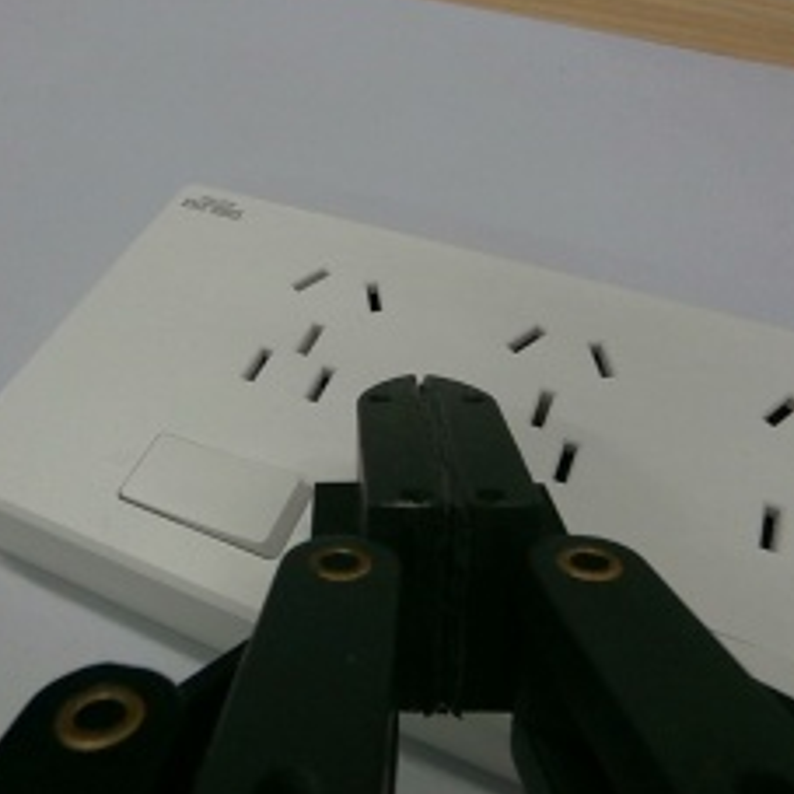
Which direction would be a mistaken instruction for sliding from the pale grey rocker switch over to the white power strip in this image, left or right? left
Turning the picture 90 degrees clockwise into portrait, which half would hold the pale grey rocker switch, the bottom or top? top
